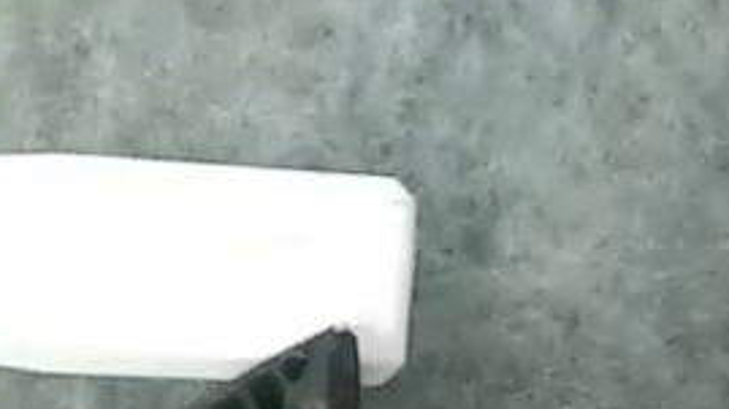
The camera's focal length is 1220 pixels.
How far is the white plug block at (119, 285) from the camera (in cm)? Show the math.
Physical span ≈ 2.4 cm
Edges: (116, 376), (125, 159)
Apparent span = √((125 - 116)² + (376 - 159)²) = 217 px
Depth = focal length × physical span / apparent span = 1220 × 2.4 / 217 = 13.5 cm
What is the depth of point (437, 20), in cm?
15.3
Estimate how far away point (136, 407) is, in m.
0.14
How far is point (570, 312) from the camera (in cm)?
15.1
